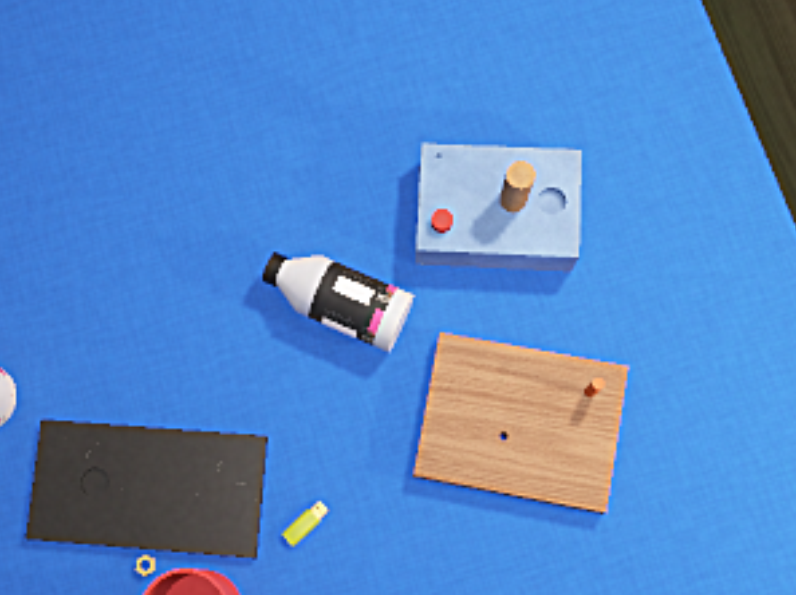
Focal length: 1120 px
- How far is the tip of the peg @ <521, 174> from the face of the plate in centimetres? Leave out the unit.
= 6.4
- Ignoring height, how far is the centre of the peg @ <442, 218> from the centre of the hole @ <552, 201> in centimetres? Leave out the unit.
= 10.2
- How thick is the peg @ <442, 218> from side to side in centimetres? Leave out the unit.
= 2.0
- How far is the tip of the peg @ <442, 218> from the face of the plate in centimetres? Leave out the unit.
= 1.1
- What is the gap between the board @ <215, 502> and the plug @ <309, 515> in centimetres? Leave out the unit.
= 2.1
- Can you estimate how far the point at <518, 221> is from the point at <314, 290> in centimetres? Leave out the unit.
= 19.6
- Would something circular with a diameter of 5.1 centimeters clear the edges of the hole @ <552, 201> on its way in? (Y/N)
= N
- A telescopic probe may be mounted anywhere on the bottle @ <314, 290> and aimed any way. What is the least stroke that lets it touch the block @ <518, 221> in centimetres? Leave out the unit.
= 3.6
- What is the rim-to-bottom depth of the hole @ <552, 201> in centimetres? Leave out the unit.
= 0.8
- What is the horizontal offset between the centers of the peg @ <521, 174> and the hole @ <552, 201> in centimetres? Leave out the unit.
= 3.5
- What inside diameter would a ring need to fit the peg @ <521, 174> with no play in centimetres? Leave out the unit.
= 2.5
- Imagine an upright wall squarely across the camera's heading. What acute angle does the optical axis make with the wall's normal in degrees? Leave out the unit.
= 76
